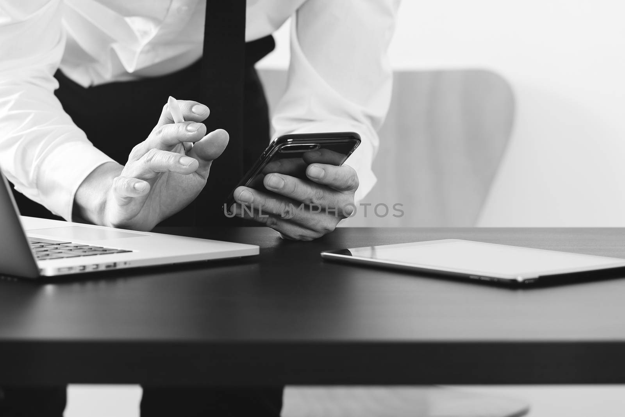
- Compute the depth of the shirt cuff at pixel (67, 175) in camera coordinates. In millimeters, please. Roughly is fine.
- ~1240 millimeters.
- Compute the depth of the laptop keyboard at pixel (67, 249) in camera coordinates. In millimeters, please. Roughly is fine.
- ~910 millimeters.
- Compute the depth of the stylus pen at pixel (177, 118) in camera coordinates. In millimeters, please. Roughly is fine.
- ~1007 millimeters.
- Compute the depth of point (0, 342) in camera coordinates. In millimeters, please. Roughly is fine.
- ~673 millimeters.
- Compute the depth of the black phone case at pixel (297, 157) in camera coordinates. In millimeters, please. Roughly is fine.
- ~1056 millimeters.
